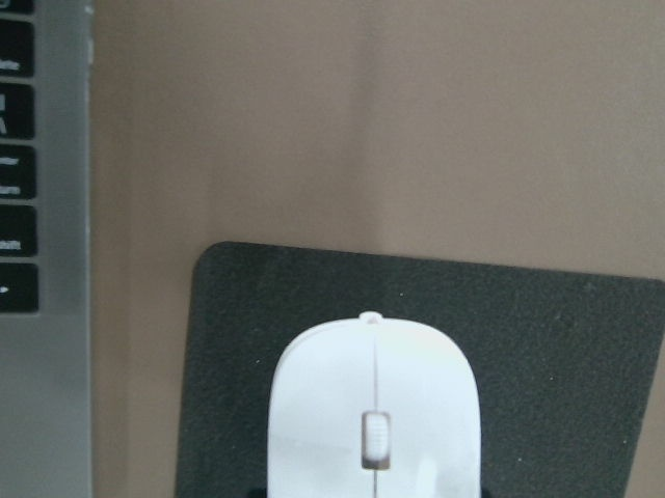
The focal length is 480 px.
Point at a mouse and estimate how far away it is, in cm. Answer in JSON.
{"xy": [375, 409], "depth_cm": 12.1}
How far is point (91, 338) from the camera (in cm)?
17.2
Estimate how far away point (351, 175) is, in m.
0.179
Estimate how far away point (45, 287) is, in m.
0.159
